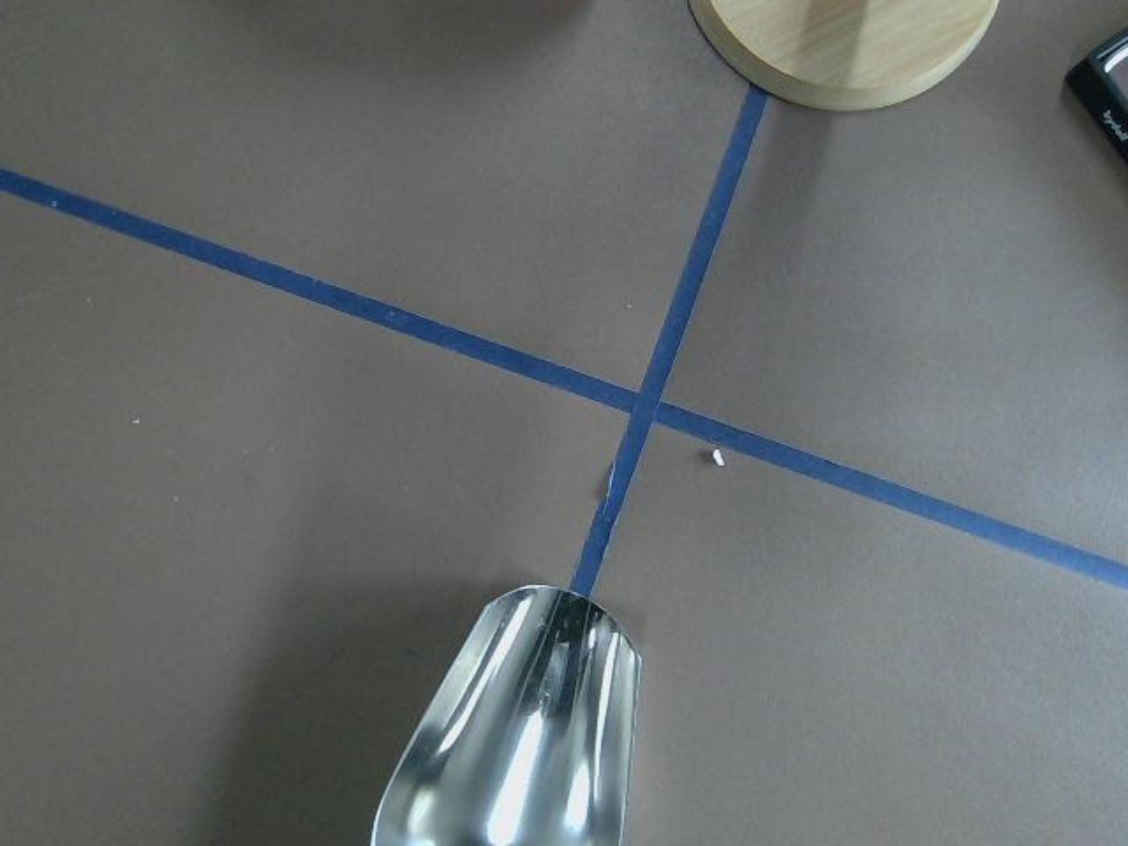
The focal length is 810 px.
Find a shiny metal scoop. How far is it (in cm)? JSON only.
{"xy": [515, 758], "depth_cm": 33.0}
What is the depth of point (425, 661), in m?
0.359
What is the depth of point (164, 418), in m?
0.365
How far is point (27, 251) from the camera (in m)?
0.370
